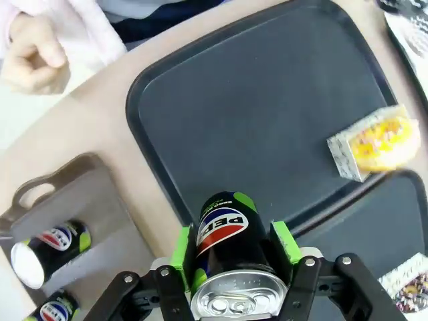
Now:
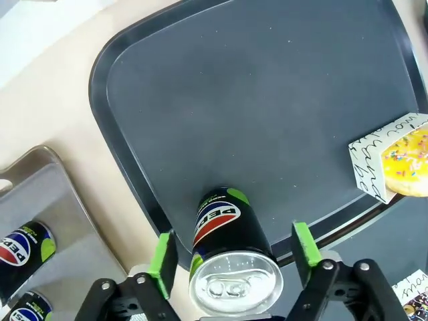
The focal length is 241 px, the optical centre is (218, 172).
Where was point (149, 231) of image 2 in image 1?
[175, 222]
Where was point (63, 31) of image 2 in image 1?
[101, 64]
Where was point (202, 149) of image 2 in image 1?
[215, 152]
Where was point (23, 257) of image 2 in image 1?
[65, 242]
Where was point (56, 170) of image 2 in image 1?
[97, 176]
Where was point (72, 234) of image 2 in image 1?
[108, 229]
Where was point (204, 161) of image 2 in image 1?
[217, 161]
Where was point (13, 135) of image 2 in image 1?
[56, 147]
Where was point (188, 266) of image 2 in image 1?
hidden
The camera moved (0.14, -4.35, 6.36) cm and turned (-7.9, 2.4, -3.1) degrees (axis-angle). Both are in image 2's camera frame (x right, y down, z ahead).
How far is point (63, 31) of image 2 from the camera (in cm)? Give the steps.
Same point in image 1: (101, 64)
Lens distortion: too large to triangulate
Estimated depth: about 18.3 cm
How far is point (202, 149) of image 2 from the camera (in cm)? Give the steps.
Same point in image 1: (215, 152)
Lens distortion: small
Corrected for the turn = (215, 152) rotated by (7.9, -2.4, 3.1) degrees = (207, 117)
Disparity in y = 117 - 149 = -32 px
Pixels from centre = 117 - 172 = -55 px
Depth = (focal length * move down - pixels from centre * move ahead) / disparity = (241 * (-4.35) - (-55) * 6.36) / (-32) = (-1048.35 - (-349.8)) / (-32) = -698.55 / (-32) = 21.8 cm
